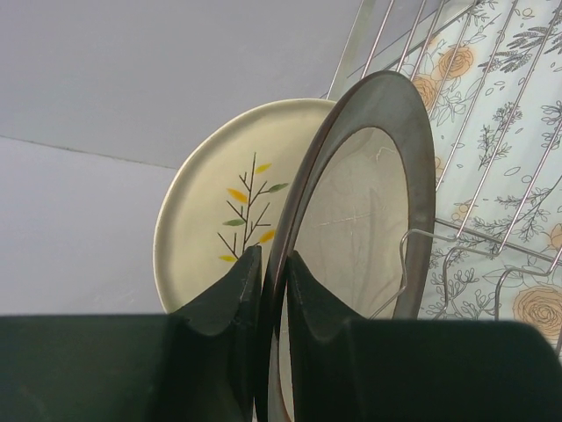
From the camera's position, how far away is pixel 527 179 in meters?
0.258

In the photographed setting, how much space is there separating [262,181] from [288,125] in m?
0.041

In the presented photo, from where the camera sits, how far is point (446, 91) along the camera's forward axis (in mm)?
297

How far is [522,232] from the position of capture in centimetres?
25.7

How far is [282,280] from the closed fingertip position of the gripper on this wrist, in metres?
0.032

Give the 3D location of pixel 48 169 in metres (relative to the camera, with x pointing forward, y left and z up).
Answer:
(0.327, 0.216, 0.043)

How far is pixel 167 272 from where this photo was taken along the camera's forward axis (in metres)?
0.230

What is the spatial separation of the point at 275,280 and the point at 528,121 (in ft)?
0.845

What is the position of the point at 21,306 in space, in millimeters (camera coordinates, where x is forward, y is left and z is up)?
(262, 194, -71)

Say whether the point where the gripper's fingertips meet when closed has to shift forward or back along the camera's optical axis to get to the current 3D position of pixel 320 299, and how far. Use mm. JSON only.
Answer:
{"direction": "back", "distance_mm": 60}

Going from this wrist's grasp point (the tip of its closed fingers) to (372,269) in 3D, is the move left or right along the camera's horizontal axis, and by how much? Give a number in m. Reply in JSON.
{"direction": "right", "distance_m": 0.067}

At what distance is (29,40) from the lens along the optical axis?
241 millimetres

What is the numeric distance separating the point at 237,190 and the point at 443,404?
209 mm

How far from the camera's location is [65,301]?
285 millimetres

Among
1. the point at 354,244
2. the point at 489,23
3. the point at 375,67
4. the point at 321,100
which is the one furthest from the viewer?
the point at 375,67

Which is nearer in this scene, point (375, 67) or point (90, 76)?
point (90, 76)

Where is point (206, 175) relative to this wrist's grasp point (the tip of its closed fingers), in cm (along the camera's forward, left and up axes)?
(7.1, 4.2, 4.3)

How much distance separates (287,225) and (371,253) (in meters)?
0.118

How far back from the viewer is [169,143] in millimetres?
398

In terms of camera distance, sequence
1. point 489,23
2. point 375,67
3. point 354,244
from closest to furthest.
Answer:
point 354,244, point 489,23, point 375,67

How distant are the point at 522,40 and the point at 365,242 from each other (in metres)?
0.210

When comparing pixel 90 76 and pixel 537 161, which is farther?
pixel 90 76

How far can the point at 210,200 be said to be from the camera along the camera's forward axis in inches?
8.93

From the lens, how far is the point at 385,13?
0.296 m

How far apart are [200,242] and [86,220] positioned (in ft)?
0.544

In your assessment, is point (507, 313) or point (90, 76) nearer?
point (507, 313)

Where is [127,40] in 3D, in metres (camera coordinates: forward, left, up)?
(0.264, 0.113, 0.135)
